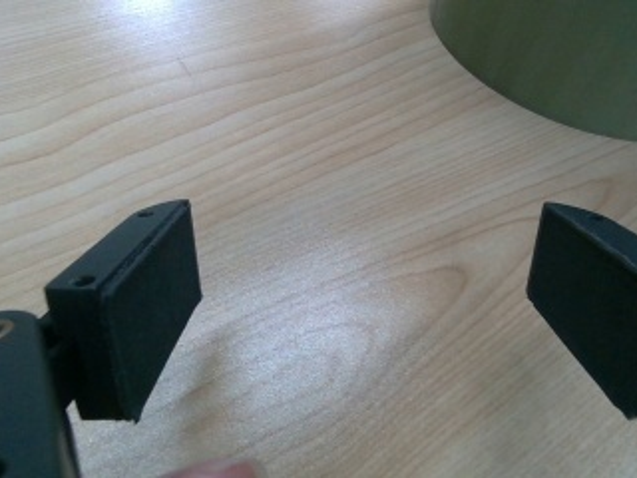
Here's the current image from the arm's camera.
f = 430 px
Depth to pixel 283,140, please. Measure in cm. about 16.4 cm
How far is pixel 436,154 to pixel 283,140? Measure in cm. about 5.9 cm
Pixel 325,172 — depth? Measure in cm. about 15.6 cm
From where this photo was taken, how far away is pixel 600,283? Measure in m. about 0.079 m
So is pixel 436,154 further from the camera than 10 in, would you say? no
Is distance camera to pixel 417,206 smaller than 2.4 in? no
